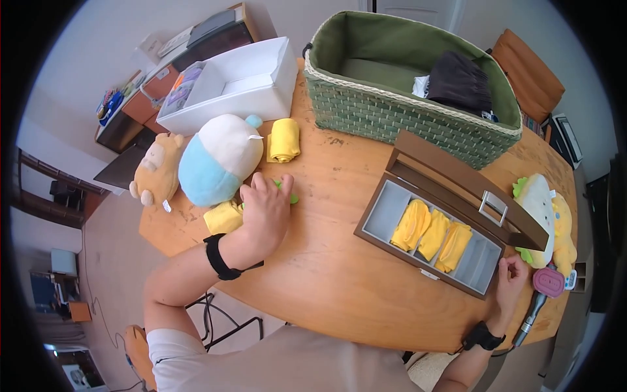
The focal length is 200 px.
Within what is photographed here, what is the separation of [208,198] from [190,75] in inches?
15.14

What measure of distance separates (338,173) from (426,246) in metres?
0.22

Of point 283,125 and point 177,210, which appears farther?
point 177,210

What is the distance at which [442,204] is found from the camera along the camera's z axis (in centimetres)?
31.0

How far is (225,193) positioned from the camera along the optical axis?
0.35 m

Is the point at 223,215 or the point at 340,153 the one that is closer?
the point at 223,215

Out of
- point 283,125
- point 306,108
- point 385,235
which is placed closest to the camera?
point 385,235

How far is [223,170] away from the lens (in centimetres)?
33.7

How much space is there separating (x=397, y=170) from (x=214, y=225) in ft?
1.19

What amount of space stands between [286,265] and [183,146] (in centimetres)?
40.8

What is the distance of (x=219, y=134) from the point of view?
34.0 cm

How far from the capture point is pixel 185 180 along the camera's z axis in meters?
0.36

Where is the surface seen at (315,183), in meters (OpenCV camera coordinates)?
(-0.004, -0.042, 0.399)

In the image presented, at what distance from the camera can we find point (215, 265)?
0.806ft

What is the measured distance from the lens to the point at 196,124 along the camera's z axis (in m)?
0.40

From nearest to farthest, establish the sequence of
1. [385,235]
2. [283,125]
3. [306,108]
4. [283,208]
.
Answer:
1. [283,208]
2. [385,235]
3. [283,125]
4. [306,108]

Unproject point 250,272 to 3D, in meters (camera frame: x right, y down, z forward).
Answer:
(-0.143, 0.144, 0.392)

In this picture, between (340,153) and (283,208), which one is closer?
(283,208)

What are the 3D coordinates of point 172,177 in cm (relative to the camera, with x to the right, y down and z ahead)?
(-36.7, -6.9, 40.6)

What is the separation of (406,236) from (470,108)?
271mm

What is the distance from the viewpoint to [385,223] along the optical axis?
360 mm

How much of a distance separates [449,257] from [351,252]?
18.4 centimetres

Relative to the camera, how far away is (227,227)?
0.37m
